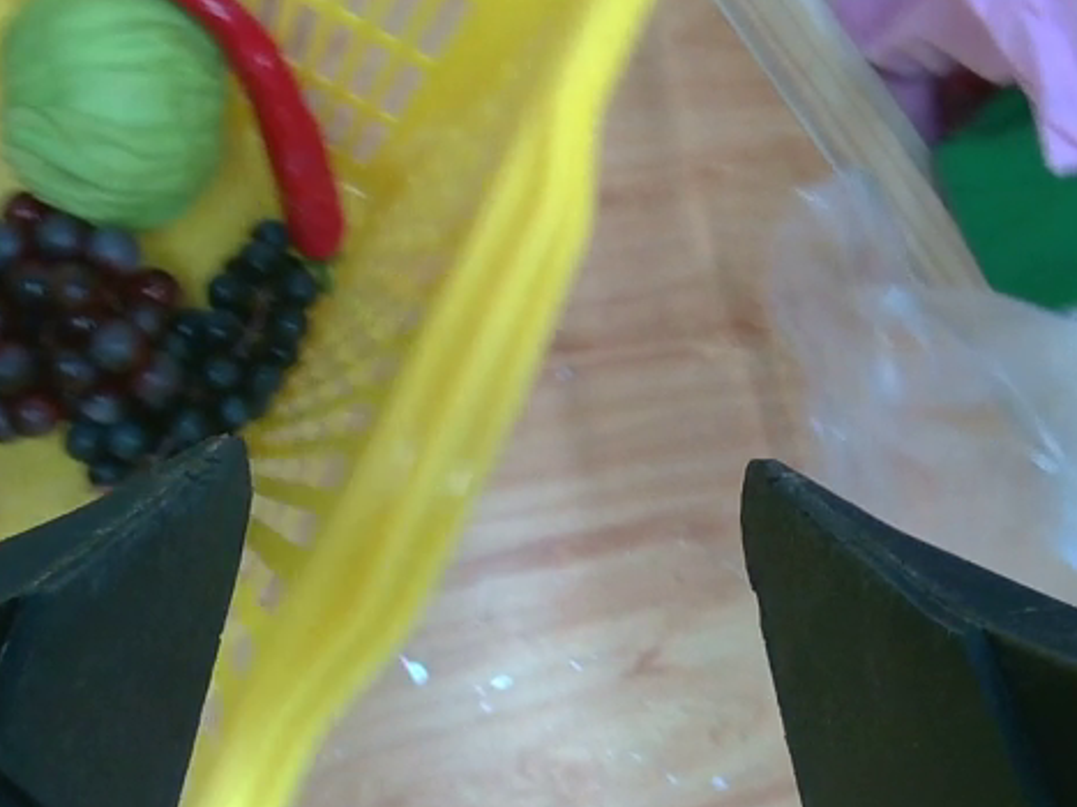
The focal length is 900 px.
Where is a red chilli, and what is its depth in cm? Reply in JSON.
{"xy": [289, 127], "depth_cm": 37.0}
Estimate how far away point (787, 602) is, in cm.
12.3
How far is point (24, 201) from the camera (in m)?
0.351
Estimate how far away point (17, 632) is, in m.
0.078
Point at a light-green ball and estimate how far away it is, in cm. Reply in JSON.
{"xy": [116, 88], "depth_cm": 31.9}
